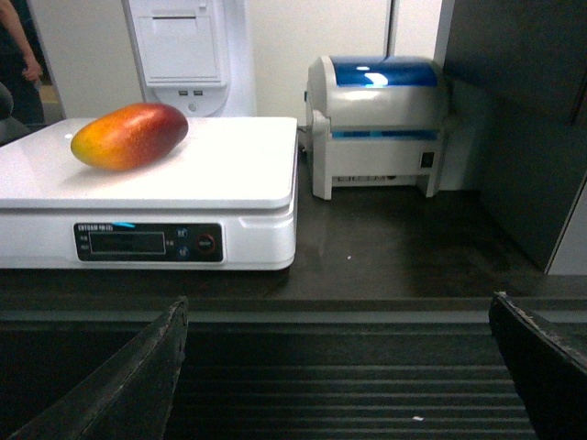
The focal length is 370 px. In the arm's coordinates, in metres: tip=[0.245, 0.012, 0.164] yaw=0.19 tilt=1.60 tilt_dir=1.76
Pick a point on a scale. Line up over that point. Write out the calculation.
Scale: at (129, 217)
Spot straight below the gripper: below the image
Error right in the image ≈ -0.160 m
Error up in the image ≈ 0.207 m
Image right, in the arm's axes = (cos(yaw), sin(yaw)) = (cos(0.19), sin(0.19)) = (0.982, 0.189)
Image up, in the arm's axes = (-sin(yaw), cos(yaw)) = (-0.189, 0.982)
Move = error right × image right + error up × image up = -0.160 × (0.982, 0.189) + 0.207 × (-0.189, 0.982) = (-0.196, 0.173) m
Goal = tip + move = (0.245, 0.012) + (-0.196, 0.173) = (0.049, 0.185) m
Distance to move = √((-0.196)² + 0.173²) = 0.261 m
Lined up already (within 0.02 m)? 0.261 ≥ 0.02, so no
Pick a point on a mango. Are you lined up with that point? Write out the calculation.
Mango: at (135, 135)
Spot straight below the gripper: below the image
Error right in the image ≈ -0.168 m
Error up in the image ≈ 0.266 m
Image right, in the arm's axes = (cos(yaw), sin(yaw)) = (cos(0.19), sin(0.19)) = (0.982, 0.189)
Image up, in the arm's axes = (-sin(yaw), cos(yaw)) = (-0.189, 0.982)
Move = error right × image right + error up × image up = -0.168 × (0.982, 0.189) + 0.266 × (-0.189, 0.982) = (-0.215, 0.229) m
Goal = tip + move = (0.245, 0.012) + (-0.215, 0.229) = (0.030, 0.241) m
Distance to move = √((-0.215)² + 0.229²) = 0.314 m
Lined up (within 0.02 m)? 0.314 ≥ 0.02, so no
